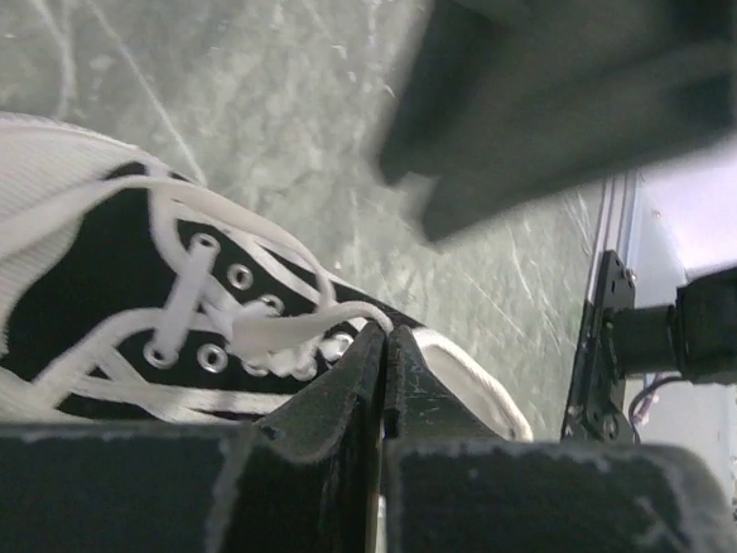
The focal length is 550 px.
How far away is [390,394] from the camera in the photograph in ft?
0.316

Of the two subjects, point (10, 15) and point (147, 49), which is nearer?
point (10, 15)

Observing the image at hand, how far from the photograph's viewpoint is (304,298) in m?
0.203

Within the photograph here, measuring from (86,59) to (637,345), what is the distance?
45.7 centimetres

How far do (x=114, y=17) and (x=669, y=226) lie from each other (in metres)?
0.736

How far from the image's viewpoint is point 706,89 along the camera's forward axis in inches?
4.75

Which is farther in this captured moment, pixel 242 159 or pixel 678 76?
pixel 242 159

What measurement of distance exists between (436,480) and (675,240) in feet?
2.756

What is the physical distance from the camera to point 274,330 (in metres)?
0.187

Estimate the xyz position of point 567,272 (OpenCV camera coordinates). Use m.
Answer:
(0.182, -0.004, 0.483)

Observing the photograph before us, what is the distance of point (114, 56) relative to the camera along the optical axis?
8.82 inches

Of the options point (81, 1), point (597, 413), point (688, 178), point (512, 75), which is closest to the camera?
point (512, 75)

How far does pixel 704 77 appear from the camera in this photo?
4.68 inches

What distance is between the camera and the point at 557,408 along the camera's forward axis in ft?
1.399

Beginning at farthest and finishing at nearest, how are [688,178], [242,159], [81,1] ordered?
[688,178] → [242,159] → [81,1]

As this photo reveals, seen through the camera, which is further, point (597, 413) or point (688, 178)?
point (688, 178)

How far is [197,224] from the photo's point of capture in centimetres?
18.8

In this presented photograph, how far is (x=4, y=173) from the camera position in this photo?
154 mm

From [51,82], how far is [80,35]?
25 mm

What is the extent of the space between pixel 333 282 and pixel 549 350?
274 mm

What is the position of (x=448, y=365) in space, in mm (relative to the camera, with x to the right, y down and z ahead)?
(34, 37, 224)

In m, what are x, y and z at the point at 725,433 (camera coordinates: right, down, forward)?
(0.538, 0.237, 0.776)

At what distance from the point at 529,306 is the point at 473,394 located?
0.212 m
